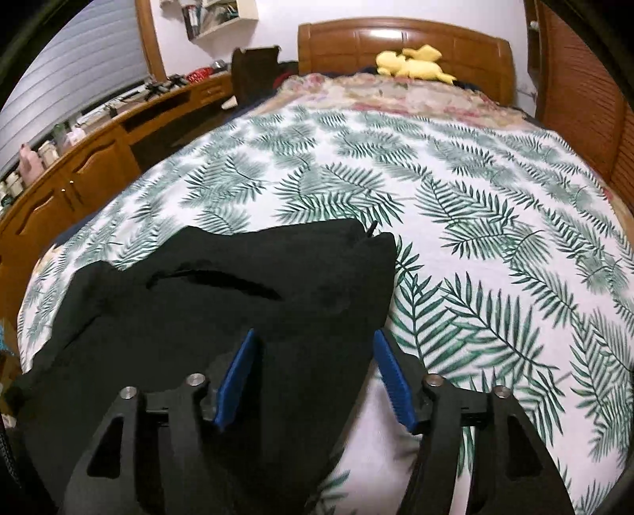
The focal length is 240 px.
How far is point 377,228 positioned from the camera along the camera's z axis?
27.2cm

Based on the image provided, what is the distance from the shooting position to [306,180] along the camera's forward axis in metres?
0.369

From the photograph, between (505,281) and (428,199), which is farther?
(428,199)

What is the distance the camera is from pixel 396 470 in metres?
0.115

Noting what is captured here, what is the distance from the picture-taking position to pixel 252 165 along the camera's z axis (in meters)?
0.436

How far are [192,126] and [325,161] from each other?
140.3cm

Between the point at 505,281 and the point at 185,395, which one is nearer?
the point at 185,395

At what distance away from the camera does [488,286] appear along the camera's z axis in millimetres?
201

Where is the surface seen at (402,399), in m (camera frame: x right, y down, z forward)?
(0.030, 0.046, 0.076)

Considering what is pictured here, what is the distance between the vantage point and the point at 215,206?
353mm

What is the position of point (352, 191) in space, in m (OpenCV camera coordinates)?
(0.049, -0.108, 0.331)

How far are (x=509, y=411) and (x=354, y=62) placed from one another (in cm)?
169.6

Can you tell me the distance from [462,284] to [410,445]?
152mm

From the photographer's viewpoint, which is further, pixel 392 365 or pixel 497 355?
pixel 497 355

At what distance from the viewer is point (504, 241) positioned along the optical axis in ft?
0.778

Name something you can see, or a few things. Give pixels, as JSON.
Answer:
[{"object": "folded black cloth garment", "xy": [222, 309]}]

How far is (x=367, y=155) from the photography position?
1.343 ft

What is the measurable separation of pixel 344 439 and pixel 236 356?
96mm
